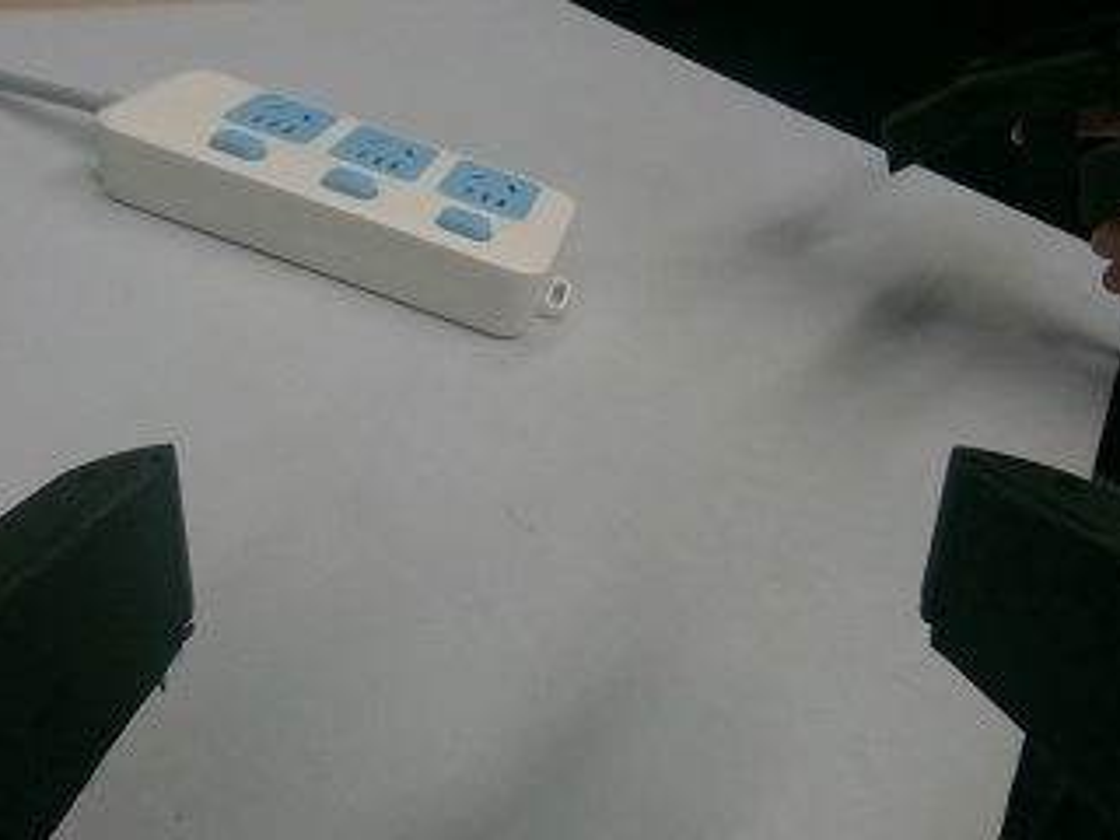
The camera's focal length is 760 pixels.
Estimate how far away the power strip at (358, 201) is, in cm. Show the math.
Actual size ≈ 16.7 cm
Opposite edges: (104, 110), (555, 272)
Apparent size = √((555 - 104)² + (272 - 110)²) = 479 px
Depth = focal length × actual size / apparent size = 760 × 16.7 / 479 = 26.5 cm
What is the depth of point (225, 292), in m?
0.251
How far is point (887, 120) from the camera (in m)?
0.315
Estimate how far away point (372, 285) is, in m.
0.264
